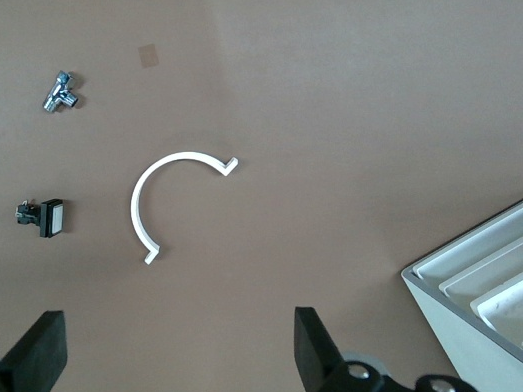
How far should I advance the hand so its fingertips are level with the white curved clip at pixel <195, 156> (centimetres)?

It's 39.4 centimetres.

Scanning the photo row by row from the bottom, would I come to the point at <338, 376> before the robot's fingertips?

Yes.

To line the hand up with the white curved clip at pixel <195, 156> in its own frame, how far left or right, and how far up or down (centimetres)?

Move the gripper 0.6 centimetres to the left and 4.8 centimetres up.

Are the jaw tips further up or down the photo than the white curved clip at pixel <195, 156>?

In the photo, the jaw tips appear further down.

